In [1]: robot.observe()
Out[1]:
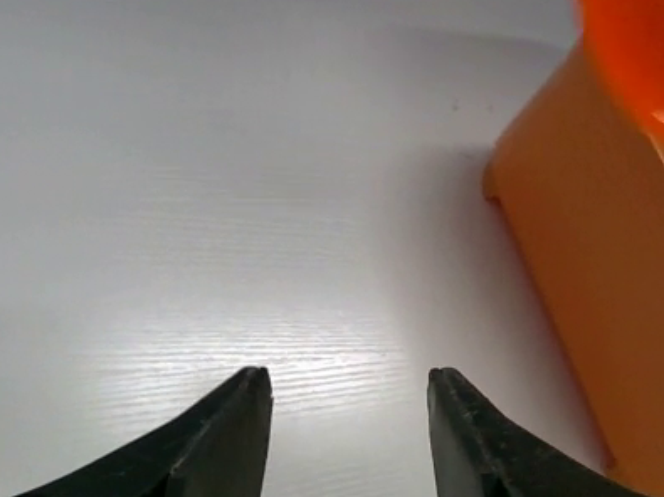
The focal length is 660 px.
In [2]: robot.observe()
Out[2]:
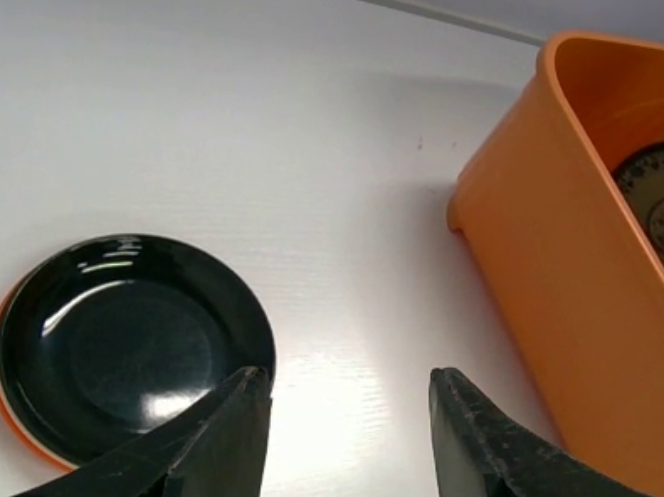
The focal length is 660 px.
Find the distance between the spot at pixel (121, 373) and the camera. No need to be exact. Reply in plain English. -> Looking through the camera, the spot at pixel (121, 373) is about 0.37 metres away.
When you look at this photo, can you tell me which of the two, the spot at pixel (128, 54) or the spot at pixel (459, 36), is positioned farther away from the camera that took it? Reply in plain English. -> Comparing the spot at pixel (459, 36) and the spot at pixel (128, 54), the more distant object is the spot at pixel (459, 36).
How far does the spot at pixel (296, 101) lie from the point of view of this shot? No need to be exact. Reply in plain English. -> The camera is separated from the spot at pixel (296, 101) by 0.57 metres.
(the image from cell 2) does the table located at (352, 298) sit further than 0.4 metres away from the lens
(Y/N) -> Y
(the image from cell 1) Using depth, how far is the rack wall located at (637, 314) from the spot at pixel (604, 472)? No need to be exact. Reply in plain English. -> The actual distance between the rack wall located at (637, 314) and the spot at pixel (604, 472) is close to 0.13 metres.
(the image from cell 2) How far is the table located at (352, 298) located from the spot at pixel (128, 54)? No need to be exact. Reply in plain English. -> The distance from the table located at (352, 298) to the spot at pixel (128, 54) is 0.25 metres.
